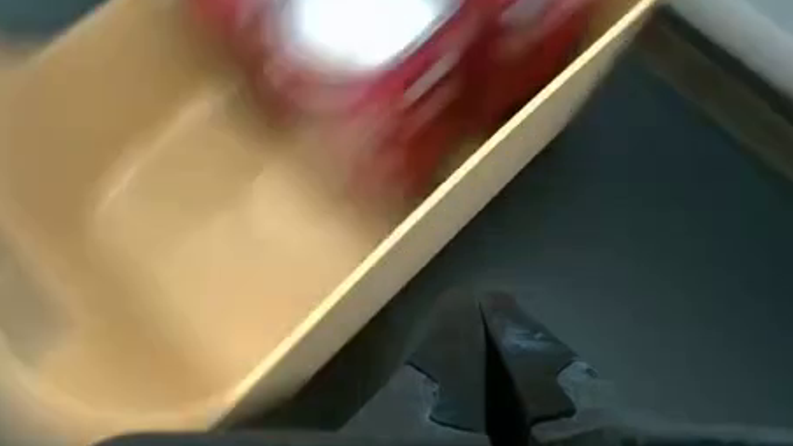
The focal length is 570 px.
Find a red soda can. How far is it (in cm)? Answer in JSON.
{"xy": [374, 13], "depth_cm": 17.8}
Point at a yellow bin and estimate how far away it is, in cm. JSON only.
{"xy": [120, 271], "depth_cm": 26.4}
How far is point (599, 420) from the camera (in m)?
0.060
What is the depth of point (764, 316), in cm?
26.0
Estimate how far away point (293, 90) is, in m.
0.187
